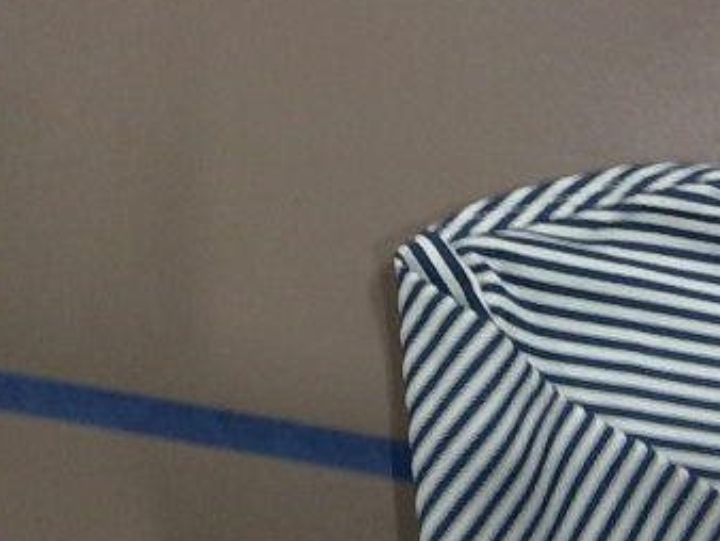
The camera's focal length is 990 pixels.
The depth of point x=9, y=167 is 27.6 centimetres.
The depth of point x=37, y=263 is 27.1 centimetres.
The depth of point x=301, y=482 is 26.5 centimetres.
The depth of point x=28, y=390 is 26.1 centimetres.
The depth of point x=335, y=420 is 27.1 centimetres.
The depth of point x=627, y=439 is 27.4 centimetres.
